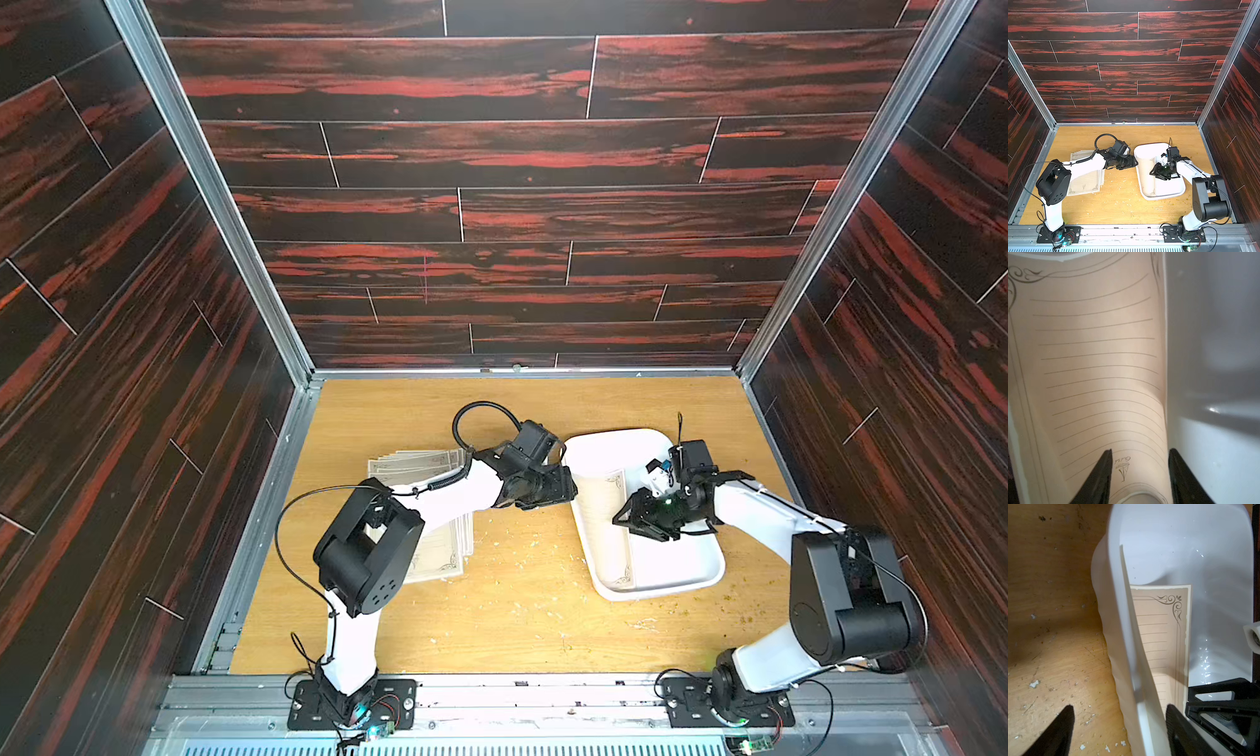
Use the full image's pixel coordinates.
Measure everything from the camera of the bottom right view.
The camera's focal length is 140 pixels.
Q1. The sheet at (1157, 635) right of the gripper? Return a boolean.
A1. True

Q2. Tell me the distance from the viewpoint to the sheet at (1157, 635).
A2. Approximately 201 mm.

